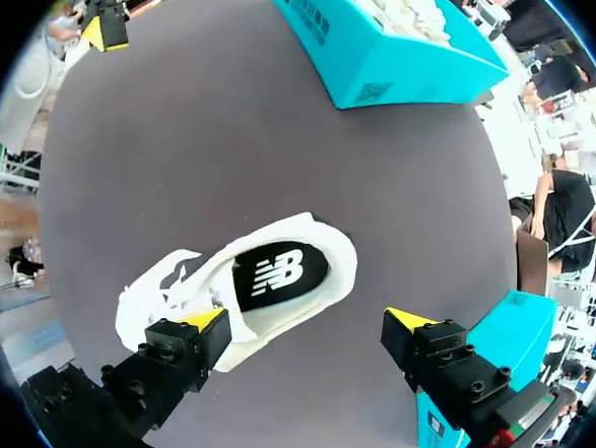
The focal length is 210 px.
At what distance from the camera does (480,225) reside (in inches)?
10.56

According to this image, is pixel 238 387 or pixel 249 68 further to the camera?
pixel 249 68

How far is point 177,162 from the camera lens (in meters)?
0.232

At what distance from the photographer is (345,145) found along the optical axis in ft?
0.824

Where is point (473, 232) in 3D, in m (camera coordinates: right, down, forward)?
(0.289, 0.010, 0.266)

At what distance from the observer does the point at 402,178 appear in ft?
0.840

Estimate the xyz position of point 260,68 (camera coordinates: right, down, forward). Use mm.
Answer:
(-57, -225, 247)

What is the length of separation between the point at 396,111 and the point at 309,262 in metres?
0.253

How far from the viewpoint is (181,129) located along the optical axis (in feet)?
0.768

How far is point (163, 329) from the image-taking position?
0.064 metres

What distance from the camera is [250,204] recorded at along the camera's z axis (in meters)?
0.238

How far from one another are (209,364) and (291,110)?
0.893ft

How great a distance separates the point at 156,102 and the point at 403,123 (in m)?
0.369

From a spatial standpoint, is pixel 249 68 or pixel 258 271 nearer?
pixel 258 271

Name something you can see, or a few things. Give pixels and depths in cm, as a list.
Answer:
- dark insole [271,276]: 19.4 cm

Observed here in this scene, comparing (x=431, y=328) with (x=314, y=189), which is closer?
(x=431, y=328)

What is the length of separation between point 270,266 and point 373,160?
18.2cm

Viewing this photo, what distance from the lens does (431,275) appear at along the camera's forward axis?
0.254 metres
